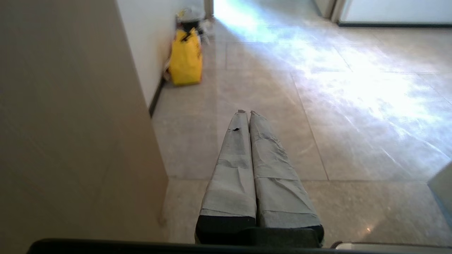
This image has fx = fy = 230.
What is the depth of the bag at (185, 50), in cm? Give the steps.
Real size ≈ 28.9 cm
Endpoints: (185, 32), (185, 84)
Size in the image = 84 - 32 = 52 px
Depth = focal length * real size / size in the image = 230 * 28.9 / 52 = 127.8 cm
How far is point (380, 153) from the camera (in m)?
0.979
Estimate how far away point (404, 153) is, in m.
0.980
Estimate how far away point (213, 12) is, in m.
2.167
